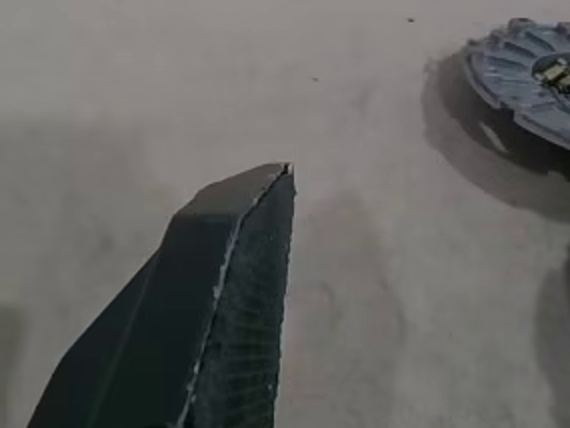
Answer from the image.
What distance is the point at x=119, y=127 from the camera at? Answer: 18.1 cm.
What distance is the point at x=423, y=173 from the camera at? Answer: 18.7 cm.
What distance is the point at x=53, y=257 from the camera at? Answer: 15.6 cm.
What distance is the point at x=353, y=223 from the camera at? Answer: 17.3 cm.
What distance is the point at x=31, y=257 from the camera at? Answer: 15.5 cm.
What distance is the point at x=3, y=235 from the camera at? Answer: 15.8 cm.
